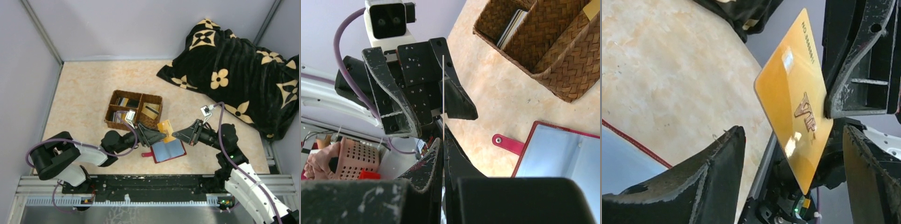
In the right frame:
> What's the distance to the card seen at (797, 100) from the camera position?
I'd estimate 138 mm.
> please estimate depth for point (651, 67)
I'd say 377 mm.
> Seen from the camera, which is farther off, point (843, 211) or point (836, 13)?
I think point (843, 211).
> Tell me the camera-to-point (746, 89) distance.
547 mm.
